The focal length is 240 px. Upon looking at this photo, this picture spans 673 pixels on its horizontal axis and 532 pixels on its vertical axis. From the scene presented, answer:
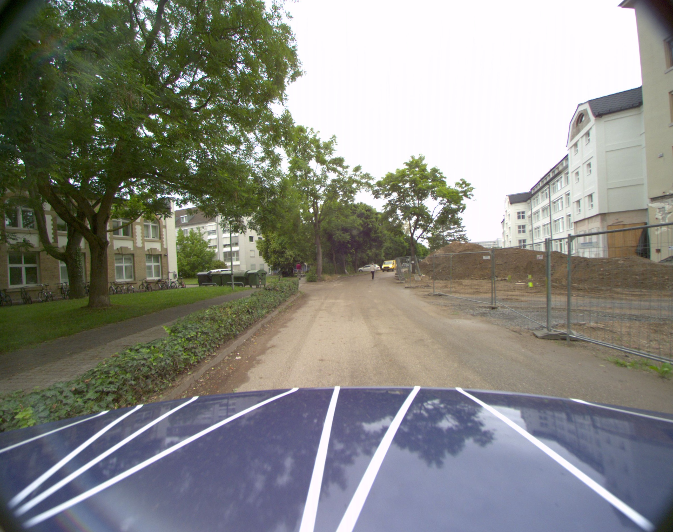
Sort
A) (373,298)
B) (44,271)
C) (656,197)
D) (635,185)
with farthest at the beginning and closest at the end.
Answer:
1. (635,185)
2. (656,197)
3. (44,271)
4. (373,298)

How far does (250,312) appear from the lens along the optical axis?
226 inches

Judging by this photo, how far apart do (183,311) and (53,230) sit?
1588 cm

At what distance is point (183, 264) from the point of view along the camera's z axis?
35123mm

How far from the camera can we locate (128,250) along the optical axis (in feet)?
64.3

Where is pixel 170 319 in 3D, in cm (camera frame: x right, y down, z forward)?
(-524, 160, 742)

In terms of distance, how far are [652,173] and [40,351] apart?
110ft

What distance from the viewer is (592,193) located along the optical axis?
2829 centimetres

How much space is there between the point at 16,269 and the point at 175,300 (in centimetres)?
1550

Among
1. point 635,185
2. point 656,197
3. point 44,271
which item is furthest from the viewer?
point 635,185

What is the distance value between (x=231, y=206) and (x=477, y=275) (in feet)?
60.0

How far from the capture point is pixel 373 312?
849cm

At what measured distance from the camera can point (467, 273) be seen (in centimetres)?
1863

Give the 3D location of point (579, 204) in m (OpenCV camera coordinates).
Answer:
(32.79, -8.63, 32.01)

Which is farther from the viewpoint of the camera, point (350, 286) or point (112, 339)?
point (350, 286)

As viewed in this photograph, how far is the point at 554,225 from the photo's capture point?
49.2m

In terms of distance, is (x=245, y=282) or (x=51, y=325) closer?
(x=51, y=325)

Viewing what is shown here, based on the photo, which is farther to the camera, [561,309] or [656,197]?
[656,197]

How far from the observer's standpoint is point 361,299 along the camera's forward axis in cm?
1175

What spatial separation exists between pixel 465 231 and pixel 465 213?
64632 mm

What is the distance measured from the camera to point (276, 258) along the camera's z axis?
1424 inches

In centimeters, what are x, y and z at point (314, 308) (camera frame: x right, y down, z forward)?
(-95, 161, 960)

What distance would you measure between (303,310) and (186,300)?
695cm
